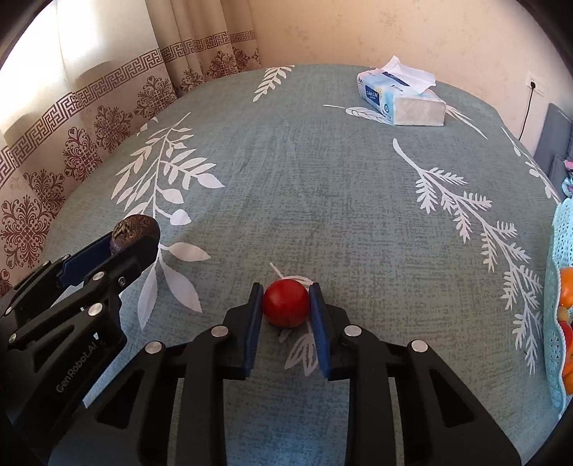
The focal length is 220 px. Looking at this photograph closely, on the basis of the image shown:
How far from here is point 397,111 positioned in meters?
0.215

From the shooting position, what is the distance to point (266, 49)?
772 millimetres

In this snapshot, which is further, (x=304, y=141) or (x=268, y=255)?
(x=304, y=141)

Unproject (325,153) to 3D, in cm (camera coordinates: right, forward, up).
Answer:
(4.3, 21.1, 8.3)

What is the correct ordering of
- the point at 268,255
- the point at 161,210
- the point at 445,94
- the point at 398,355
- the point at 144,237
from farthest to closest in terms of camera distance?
the point at 445,94
the point at 161,210
the point at 268,255
the point at 144,237
the point at 398,355

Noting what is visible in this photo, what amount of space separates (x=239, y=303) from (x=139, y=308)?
83 millimetres

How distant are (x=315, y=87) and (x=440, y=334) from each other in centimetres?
39.9

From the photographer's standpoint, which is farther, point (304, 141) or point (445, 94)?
point (445, 94)

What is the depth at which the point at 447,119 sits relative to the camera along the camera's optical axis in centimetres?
23.5

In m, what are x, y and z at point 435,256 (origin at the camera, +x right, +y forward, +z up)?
(0.107, 0.129, -0.015)

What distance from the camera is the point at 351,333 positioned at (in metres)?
0.075

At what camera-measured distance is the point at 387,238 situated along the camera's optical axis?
0.144 m

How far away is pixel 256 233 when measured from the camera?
16.4cm

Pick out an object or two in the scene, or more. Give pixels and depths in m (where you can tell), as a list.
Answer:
- red fruit (285,303): 0.107 m
- basket (559,305)

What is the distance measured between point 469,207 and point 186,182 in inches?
11.23

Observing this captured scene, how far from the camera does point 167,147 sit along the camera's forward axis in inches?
10.93

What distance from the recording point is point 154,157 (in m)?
0.266

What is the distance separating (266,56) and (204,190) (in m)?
1.014
